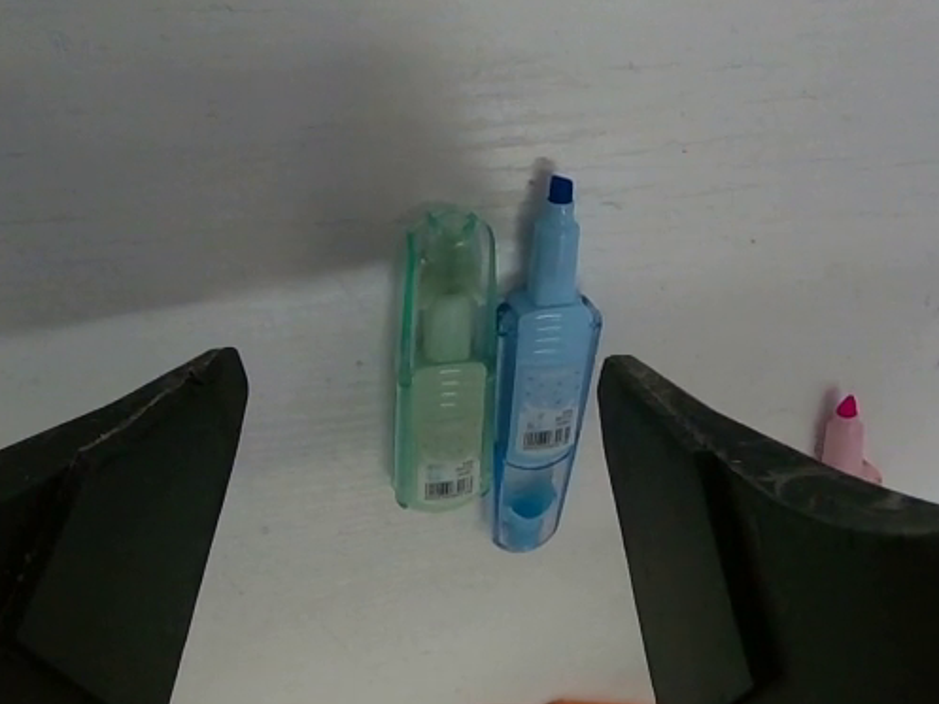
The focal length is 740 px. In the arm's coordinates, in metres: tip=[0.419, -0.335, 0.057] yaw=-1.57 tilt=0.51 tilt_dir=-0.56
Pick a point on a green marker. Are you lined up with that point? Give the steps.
Green marker: at (448, 318)
Going straight down, the gripper lands at: (384, 294)
Error right in the picture ~ 0.014 m
Error up in the picture ~ -0.004 m
Picture right, in the arm's axes = (cos(yaw), sin(yaw)) = (cos(-1.57), sin(-1.57)) = (0.001, -1.000)
Picture up, in the arm's axes = (-sin(yaw), cos(yaw)) = (1.000, 0.001)
Move = error right * picture right + error up * picture up = 0.014 * (0.001, -1.000) + (-0.004) * (1.000, 0.001) = (-0.004, -0.014) m
Goal = tip + move = (0.419, -0.335) + (-0.004, -0.014) = (0.415, -0.349) m
Distance to move = sqrt((-0.004)**2 + (-0.014)**2) = 0.015 m
Lined up (within 0.02 m)? 0.015 < 0.02, so yes
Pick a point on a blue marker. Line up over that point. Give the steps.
Blue marker: at (548, 327)
Going straight down, the gripper lands at: (384, 294)
Error right in the picture ~ 0.038 m
Error up in the picture ~ -0.009 m
Picture right, in the arm's axes = (cos(yaw), sin(yaw)) = (cos(-1.57), sin(-1.57)) = (0.001, -1.000)
Picture up, in the arm's axes = (-sin(yaw), cos(yaw)) = (1.000, 0.001)
Move = error right * picture right + error up * picture up = 0.038 * (0.001, -1.000) + (-0.009) * (1.000, 0.001) = (-0.009, -0.038) m
Goal = tip + move = (0.419, -0.335) + (-0.009, -0.038) = (0.410, -0.373) m
Distance to move = sqrt((-0.009)**2 + (-0.038)**2) = 0.039 m
Lined up to begin with (within 0.02 m)? 0.039 >= 0.02, so no
